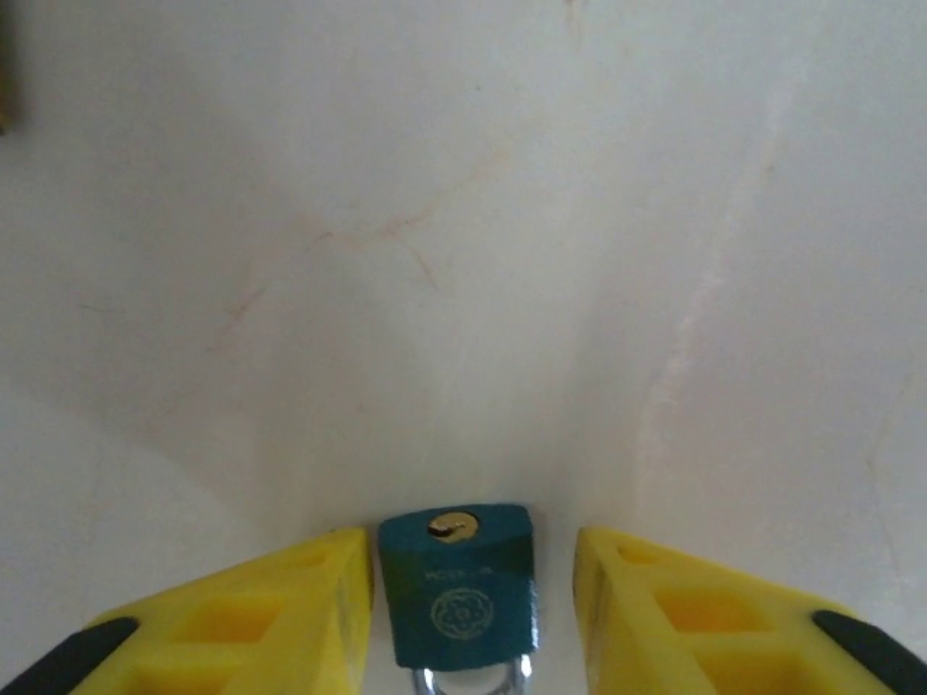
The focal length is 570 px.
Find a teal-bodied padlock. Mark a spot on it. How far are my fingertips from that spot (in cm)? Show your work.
Where the fingertips would meet: at (473, 558), depth ≈ 9.4 cm
Teal-bodied padlock: at (458, 563), depth ≈ 8.6 cm
Forward = object depth - fingertip depth = 8.6 - 9.4 = -0.8 cm
Right of the fingertips ≈ -0.2 cm
Down from the fingertips ≈ -0.2 cm
Total distance = sqrt(forward^2 + right^2 + down^2) = sqrt((-0.8)^2 + (-0.2)^2 + (-0.2)^2) = 0.8 cm
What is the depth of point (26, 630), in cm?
9.9
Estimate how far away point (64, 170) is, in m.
0.077
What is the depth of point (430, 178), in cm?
8.0
